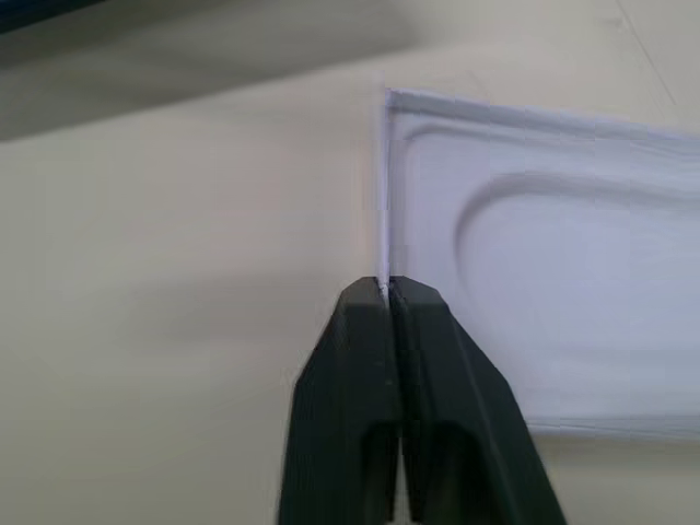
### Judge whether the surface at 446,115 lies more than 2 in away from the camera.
yes

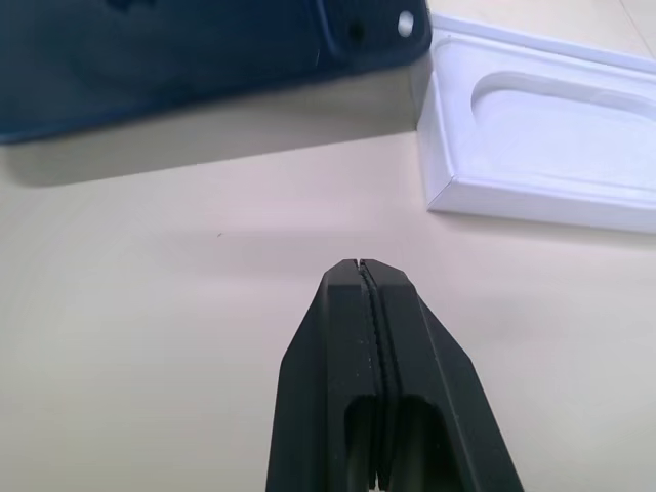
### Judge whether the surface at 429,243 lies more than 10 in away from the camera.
no

